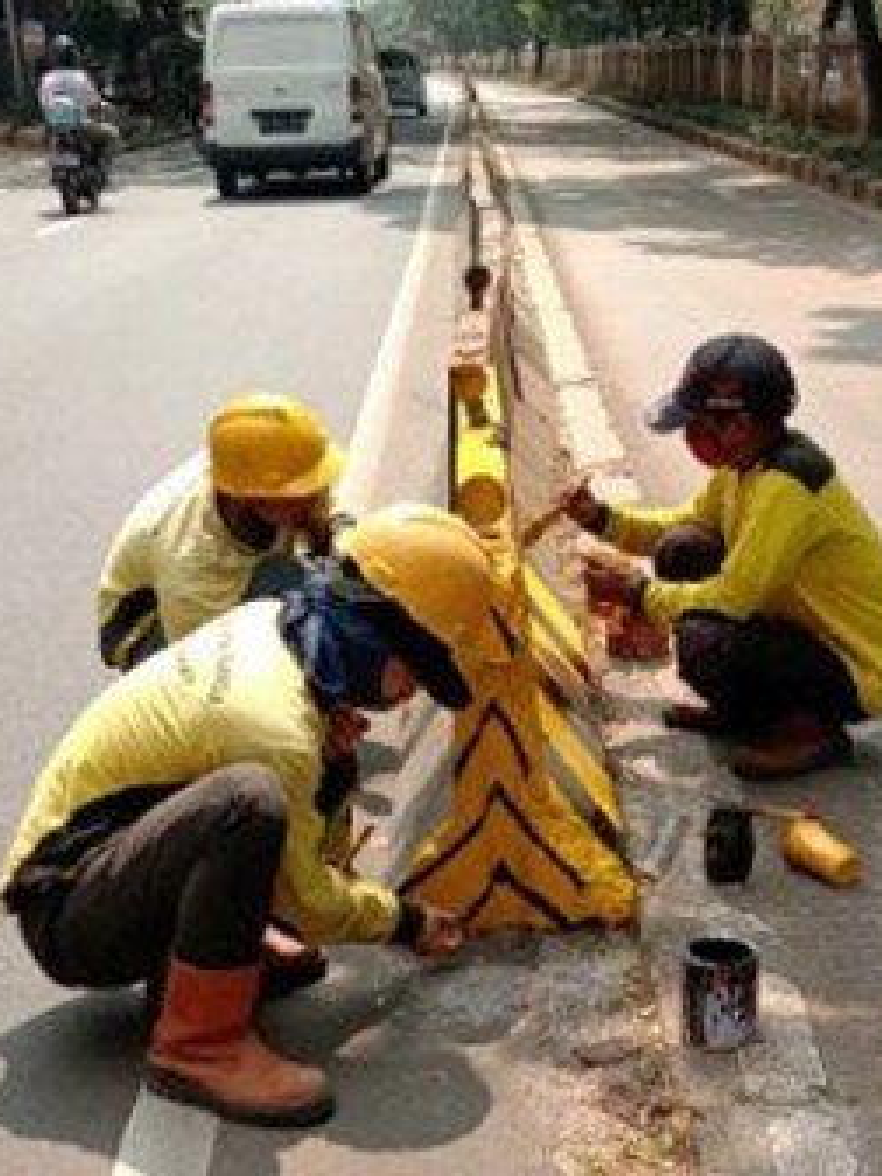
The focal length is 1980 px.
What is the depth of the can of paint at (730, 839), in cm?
407.4
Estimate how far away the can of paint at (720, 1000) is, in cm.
336.5
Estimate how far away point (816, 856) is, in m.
4.125
